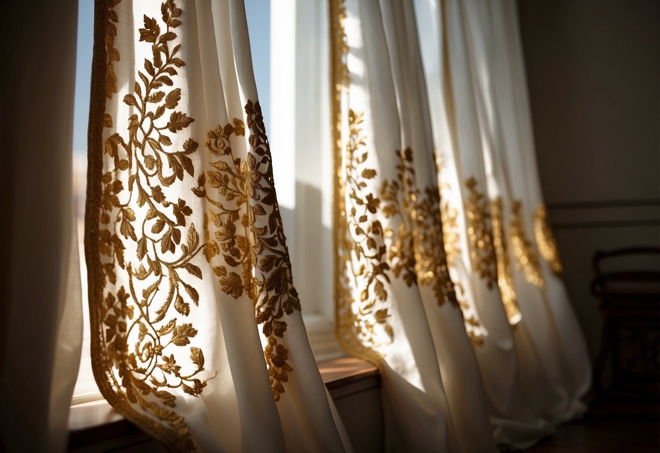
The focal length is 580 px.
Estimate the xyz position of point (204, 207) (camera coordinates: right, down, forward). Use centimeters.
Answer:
(-24, -4, 111)

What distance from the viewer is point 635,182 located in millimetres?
2887

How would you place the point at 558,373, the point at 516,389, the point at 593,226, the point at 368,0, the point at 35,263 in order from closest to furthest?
the point at 35,263 → the point at 368,0 → the point at 516,389 → the point at 558,373 → the point at 593,226

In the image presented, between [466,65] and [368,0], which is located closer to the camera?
[368,0]

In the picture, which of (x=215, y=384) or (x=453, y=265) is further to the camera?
(x=453, y=265)

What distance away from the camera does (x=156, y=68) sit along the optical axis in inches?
42.3

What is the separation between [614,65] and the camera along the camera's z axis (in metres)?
2.94

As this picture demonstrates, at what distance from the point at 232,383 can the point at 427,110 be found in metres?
1.09

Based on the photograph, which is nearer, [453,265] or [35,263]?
[35,263]

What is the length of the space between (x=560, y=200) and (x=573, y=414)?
1.16 meters

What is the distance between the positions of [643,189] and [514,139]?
2.93 feet

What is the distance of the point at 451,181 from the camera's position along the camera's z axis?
2.06 metres

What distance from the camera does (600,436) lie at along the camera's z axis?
6.77 feet

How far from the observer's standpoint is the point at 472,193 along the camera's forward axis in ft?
6.90

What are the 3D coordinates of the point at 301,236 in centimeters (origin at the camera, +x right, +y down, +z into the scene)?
(-9, 3, 189)

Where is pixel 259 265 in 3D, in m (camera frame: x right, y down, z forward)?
(-0.14, 0.08, 1.18)

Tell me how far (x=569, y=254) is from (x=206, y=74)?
7.93ft

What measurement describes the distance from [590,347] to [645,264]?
0.49 metres

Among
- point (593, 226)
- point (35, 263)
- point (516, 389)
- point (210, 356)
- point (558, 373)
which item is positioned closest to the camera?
point (35, 263)

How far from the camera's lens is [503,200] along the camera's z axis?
2.32 meters

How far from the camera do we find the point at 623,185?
2904 mm

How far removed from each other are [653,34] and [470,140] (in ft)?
4.90

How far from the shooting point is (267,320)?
120cm
